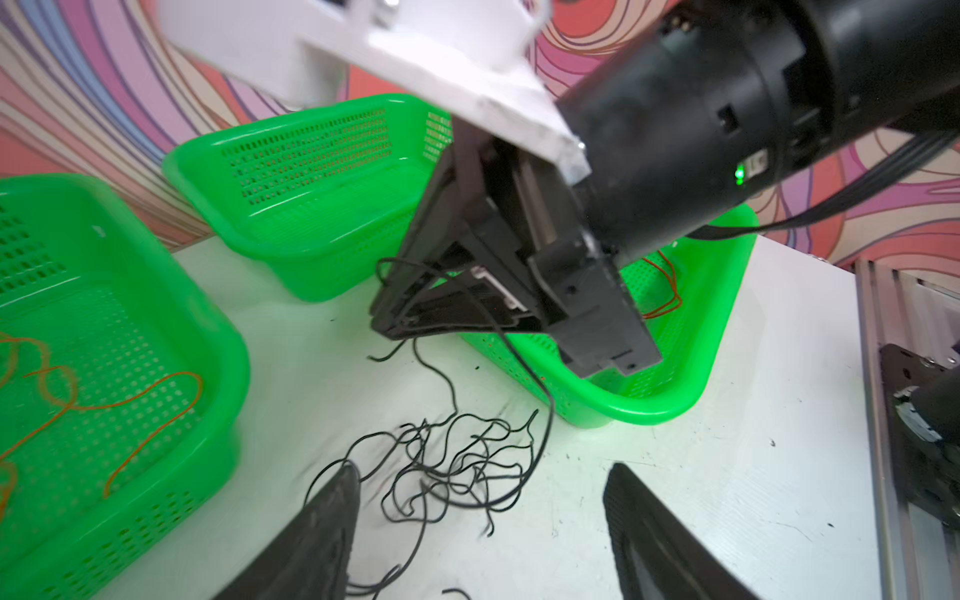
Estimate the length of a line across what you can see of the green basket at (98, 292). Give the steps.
Actual size ≈ 26.4 cm
Edges: (124, 204), (124, 567)
Size in the image = 567 - 204 = 363 px
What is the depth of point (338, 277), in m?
0.35
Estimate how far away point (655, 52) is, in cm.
8.4
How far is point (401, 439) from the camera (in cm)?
28.1
